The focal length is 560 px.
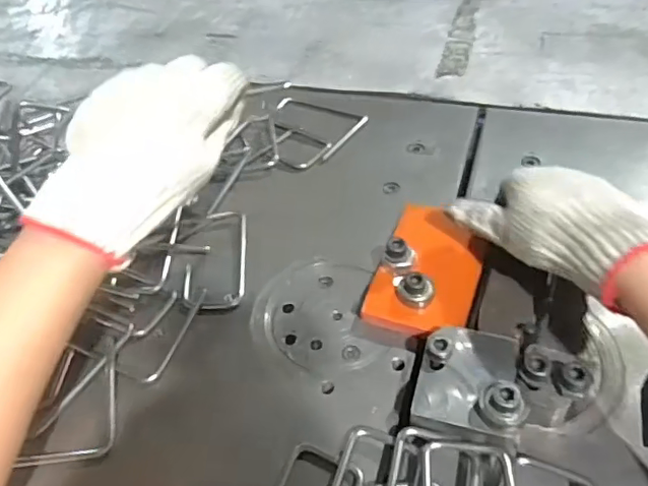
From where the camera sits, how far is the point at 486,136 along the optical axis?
1.876 feet

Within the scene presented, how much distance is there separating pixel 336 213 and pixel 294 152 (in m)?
0.098

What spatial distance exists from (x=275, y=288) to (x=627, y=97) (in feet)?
1.435

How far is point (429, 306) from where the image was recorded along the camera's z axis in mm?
423

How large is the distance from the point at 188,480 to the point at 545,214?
28.5cm

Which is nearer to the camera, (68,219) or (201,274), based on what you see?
(68,219)

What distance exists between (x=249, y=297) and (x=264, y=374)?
0.072 metres

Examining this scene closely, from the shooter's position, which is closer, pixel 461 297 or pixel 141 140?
pixel 141 140

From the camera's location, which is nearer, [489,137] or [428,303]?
[428,303]

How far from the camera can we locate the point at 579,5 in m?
0.735

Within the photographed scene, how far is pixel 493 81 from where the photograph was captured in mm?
639

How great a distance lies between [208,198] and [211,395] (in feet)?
0.671

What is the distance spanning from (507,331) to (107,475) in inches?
11.11

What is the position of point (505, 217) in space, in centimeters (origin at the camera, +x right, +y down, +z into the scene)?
(12.7, -1.8, 39.5)

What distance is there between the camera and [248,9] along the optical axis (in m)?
0.827

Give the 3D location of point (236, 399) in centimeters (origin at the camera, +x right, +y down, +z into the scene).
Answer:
(-6.2, 11.0, 39.6)

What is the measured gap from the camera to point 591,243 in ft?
1.088

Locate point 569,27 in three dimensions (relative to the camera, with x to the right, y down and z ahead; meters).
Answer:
(0.304, -0.267, 0.698)

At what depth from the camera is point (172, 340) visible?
1.420ft

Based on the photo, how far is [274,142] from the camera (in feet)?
1.882

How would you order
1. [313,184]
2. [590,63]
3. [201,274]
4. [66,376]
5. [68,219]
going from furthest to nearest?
[590,63] > [313,184] > [201,274] > [66,376] > [68,219]

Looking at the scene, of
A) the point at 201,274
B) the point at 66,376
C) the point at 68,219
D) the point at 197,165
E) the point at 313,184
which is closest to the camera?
the point at 68,219

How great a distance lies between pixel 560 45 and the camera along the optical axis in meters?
0.681
